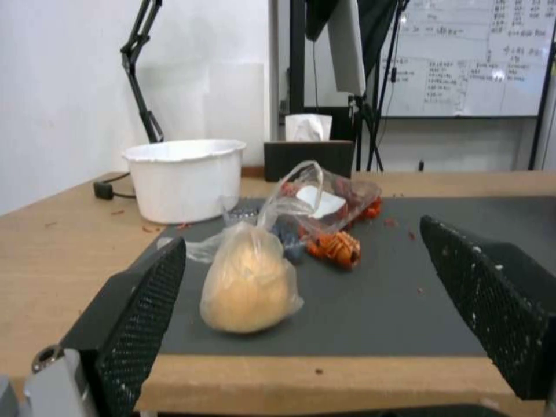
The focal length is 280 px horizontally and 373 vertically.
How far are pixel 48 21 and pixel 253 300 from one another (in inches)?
36.66

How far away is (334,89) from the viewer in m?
2.55

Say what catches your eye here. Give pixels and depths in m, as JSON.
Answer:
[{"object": "white bowl", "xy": [183, 176], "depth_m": 0.459}, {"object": "tan bun", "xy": [249, 283], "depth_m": 0.240}]

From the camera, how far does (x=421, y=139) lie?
8.903 ft

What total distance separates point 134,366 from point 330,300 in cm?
24.8

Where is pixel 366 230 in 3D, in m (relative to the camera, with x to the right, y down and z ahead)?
(0.148, 0.023, 0.463)

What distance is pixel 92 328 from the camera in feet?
0.23

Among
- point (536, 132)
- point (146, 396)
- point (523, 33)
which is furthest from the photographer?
point (536, 132)

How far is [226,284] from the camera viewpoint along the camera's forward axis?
9.50 inches

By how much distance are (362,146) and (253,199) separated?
2.21 meters

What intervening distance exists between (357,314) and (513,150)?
337.5 centimetres

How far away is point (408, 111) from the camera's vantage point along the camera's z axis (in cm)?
244.4

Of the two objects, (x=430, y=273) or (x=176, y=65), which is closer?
(x=430, y=273)

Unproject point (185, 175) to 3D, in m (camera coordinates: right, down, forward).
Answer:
(-0.147, -0.044, 0.458)

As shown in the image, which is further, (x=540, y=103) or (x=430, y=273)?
(x=540, y=103)

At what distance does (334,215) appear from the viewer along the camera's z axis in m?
0.42

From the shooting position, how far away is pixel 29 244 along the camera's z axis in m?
0.44

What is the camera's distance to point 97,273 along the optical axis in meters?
0.37
